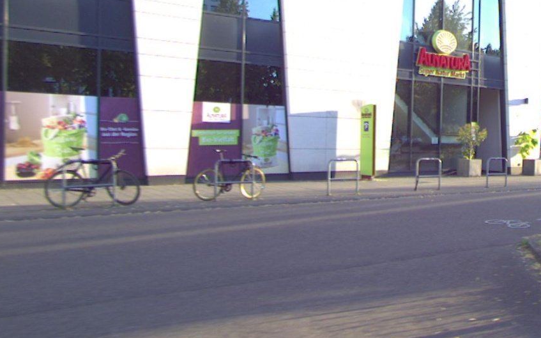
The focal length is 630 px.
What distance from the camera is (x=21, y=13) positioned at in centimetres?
1498

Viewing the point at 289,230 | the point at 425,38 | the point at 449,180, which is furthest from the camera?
the point at 425,38

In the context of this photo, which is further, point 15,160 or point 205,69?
point 205,69

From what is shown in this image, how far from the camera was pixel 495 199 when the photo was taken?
14.3 metres

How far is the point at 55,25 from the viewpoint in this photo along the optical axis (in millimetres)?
15308

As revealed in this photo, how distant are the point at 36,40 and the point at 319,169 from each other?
7915mm

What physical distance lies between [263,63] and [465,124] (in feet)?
25.8

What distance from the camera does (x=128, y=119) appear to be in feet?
53.2

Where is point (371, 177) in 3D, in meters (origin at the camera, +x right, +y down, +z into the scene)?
(3.06, 0.24, 18.95)

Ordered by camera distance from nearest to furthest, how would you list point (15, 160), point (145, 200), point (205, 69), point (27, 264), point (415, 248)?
point (27, 264) < point (415, 248) < point (145, 200) < point (15, 160) < point (205, 69)

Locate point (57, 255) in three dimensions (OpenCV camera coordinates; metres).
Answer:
(-2.48, 1.00, 8.29)

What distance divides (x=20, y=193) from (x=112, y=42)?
4.12 m

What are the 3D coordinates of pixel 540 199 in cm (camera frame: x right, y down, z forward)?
(650, 73, 1450)

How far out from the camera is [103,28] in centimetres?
1580

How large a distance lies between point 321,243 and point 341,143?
1018 centimetres

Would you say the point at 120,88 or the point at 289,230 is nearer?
the point at 289,230

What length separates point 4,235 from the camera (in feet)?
31.3

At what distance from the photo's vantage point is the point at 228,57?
17.3m

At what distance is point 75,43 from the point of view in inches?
610

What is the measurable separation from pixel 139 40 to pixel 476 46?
40.0ft

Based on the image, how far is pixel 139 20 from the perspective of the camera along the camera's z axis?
16.0 meters

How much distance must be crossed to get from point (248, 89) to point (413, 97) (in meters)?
9.31

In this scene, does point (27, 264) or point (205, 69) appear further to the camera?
point (205, 69)
